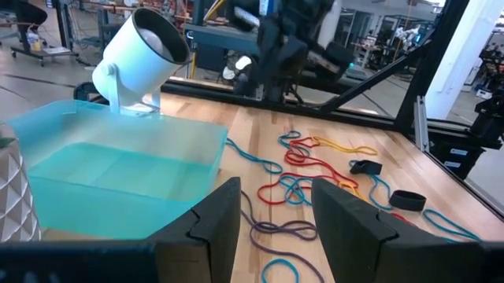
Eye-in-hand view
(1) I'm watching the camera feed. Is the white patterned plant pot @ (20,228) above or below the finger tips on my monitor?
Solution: below
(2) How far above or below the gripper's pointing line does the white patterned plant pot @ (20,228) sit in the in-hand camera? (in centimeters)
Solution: 5.5 cm down
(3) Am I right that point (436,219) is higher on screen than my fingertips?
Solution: no
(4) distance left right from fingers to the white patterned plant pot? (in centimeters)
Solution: 16.6 cm left
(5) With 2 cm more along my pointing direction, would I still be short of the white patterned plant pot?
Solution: yes
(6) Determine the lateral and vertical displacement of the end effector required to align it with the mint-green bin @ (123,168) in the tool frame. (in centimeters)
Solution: 19.7 cm left and 10.1 cm down
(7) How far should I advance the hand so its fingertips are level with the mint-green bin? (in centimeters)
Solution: 23.0 cm
